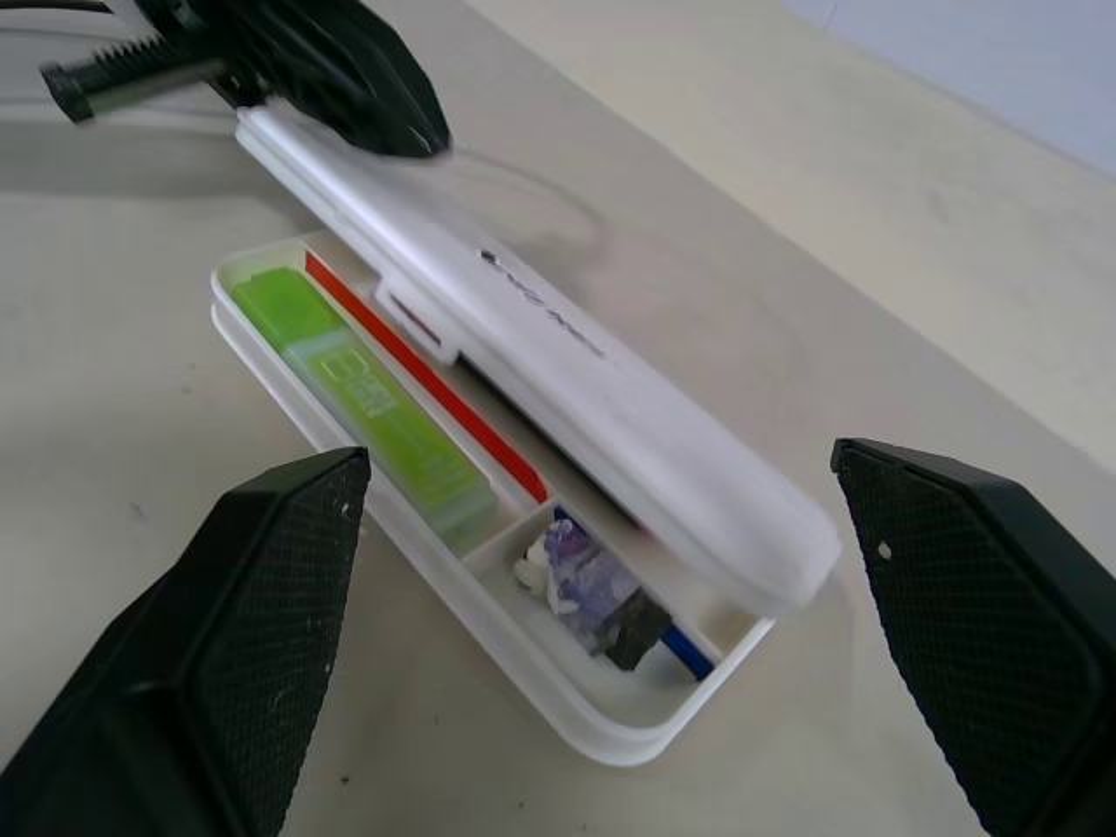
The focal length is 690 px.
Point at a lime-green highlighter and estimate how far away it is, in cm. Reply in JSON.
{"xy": [440, 480], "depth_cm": 17.8}
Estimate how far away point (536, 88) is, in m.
0.385
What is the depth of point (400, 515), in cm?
17.0
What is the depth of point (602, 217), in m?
0.309
